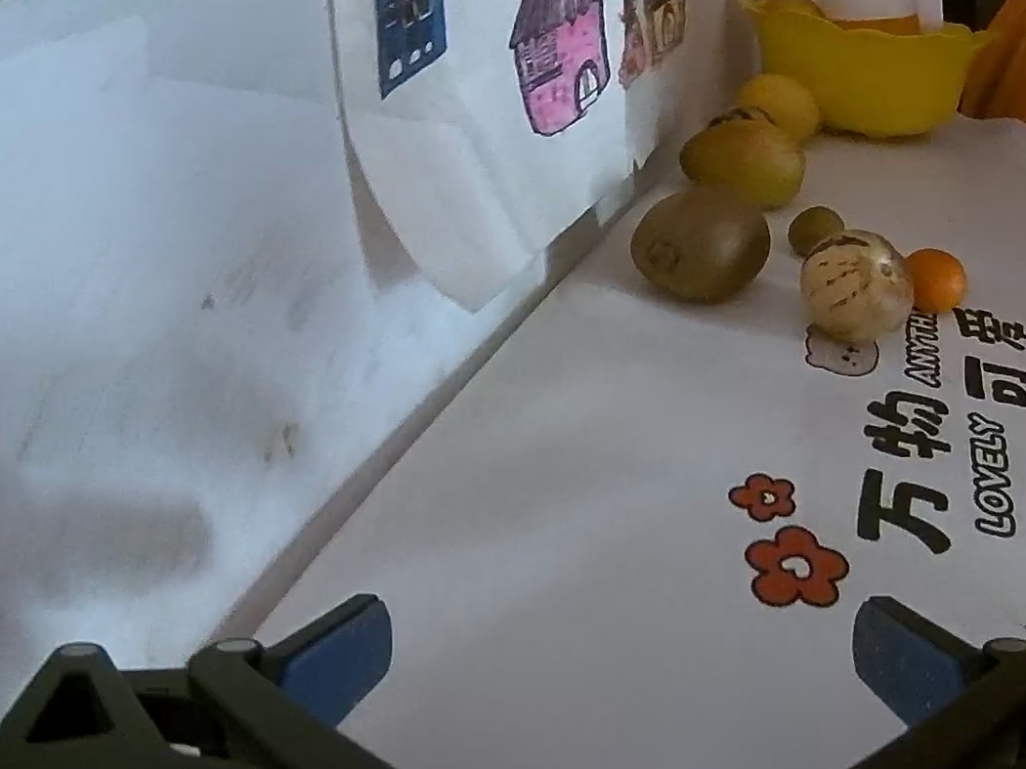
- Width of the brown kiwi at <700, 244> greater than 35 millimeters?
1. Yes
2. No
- 1
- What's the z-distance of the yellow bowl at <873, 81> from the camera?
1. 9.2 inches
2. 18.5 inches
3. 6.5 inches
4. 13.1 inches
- 2
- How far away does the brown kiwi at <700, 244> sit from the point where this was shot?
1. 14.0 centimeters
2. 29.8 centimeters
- 2
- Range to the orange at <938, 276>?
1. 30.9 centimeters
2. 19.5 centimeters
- 1
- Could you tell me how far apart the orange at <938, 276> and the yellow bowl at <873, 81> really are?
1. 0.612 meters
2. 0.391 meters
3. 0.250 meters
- 3
